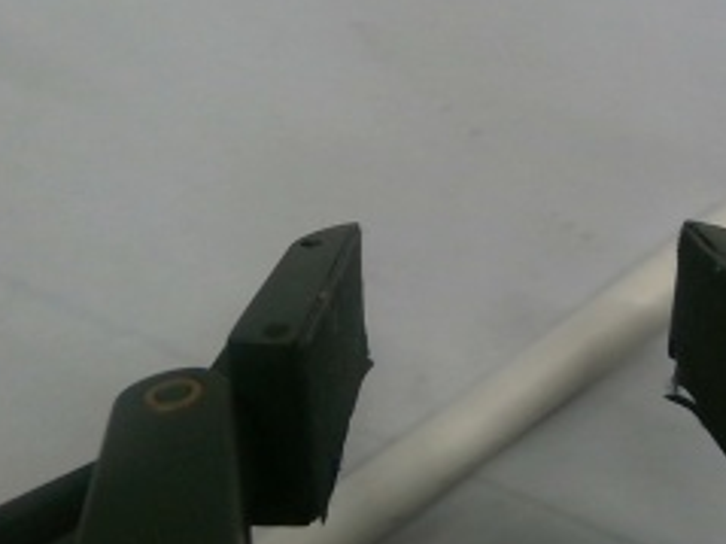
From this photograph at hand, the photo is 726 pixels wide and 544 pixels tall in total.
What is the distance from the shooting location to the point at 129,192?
16.0 centimetres

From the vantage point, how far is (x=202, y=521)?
55 millimetres

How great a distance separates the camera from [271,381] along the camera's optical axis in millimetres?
72

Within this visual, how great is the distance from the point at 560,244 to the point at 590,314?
0.055ft

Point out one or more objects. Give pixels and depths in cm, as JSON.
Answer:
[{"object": "white pen", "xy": [533, 381], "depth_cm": 13.5}]

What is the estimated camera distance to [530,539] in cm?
12.8

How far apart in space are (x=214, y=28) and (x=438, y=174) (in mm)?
69

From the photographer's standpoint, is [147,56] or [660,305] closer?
[660,305]

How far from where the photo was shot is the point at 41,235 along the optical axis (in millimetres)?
161

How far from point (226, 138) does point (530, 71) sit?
74mm

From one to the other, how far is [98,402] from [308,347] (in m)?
0.093

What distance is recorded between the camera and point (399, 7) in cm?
16.1

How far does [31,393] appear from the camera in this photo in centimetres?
15.3

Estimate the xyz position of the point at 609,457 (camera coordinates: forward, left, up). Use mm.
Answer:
(129, -50, -37)

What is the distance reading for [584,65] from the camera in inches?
5.90

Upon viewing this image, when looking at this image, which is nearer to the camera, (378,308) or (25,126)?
(378,308)

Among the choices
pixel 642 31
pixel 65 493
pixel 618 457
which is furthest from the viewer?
pixel 642 31

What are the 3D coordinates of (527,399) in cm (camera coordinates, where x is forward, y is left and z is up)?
(13.5, -3.4, -2.6)
